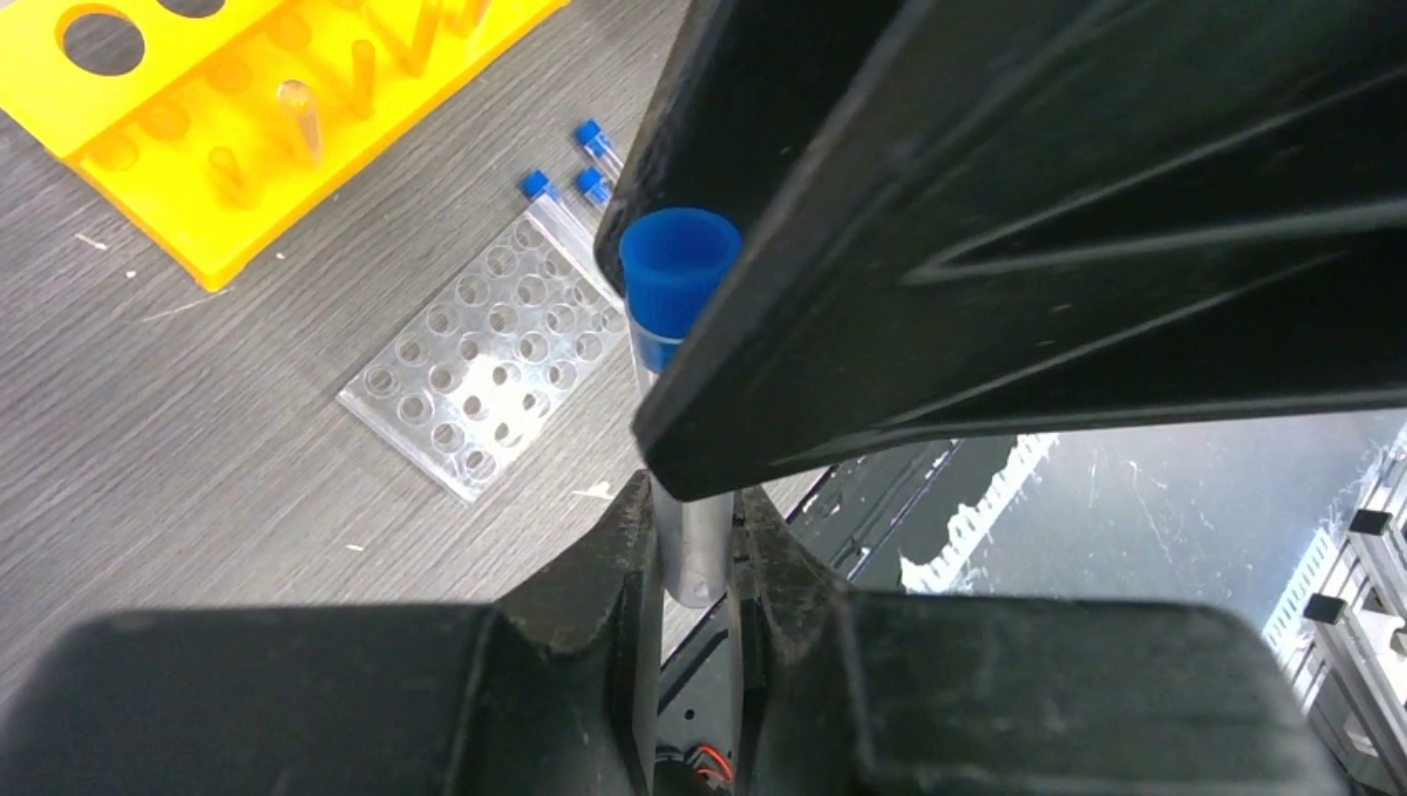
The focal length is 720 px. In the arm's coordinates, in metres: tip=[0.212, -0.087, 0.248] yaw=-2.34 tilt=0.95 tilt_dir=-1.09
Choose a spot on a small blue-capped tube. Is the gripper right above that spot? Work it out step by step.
Small blue-capped tube: at (588, 133)
Spot straight below the gripper: (510, 439)
Error right in the image ≈ 0.037 m
Error up in the image ≈ 0.157 m
Image right, in the arm's axes = (cos(yaw), sin(yaw)) = (cos(-2.34), sin(-2.34)) = (-0.696, -0.718)
Image up, in the arm's axes = (-sin(yaw), cos(yaw)) = (0.718, -0.696)
Move = error right * image right + error up * image up = 0.037 * (-0.696, -0.718) + 0.157 * (0.718, -0.696) = (0.087, -0.136) m
Goal = tip + move = (0.212, -0.087) + (0.087, -0.136) = (0.299, -0.223) m
Length of the move = sqrt(0.087^2 + (-0.136)^2) = 0.161 m
Lined up (within 0.02 m)? 0.161 >= 0.02, so no
